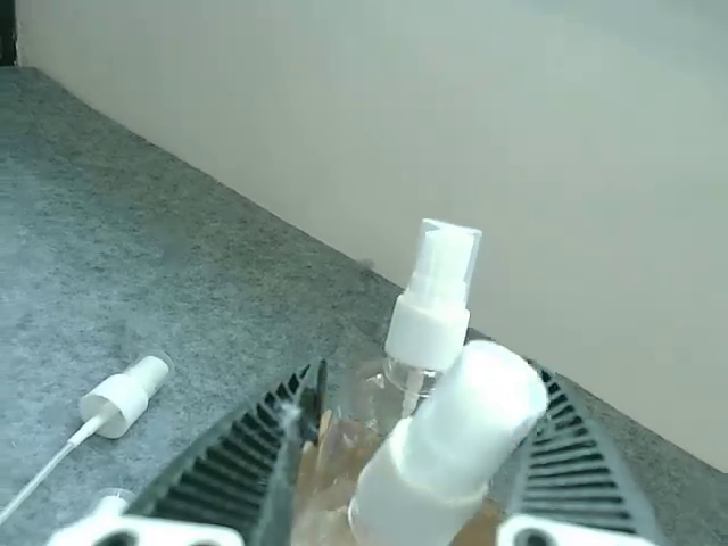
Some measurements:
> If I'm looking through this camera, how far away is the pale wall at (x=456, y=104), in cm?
Around 33.1 centimeters
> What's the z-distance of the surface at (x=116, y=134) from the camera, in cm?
Around 47.2 centimeters
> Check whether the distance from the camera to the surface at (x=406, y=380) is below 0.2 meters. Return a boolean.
True
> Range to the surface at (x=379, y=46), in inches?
Around 13.6 inches
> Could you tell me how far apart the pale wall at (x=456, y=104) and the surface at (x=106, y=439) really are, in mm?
Around 270 millimeters
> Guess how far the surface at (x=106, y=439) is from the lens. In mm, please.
Around 221 millimeters
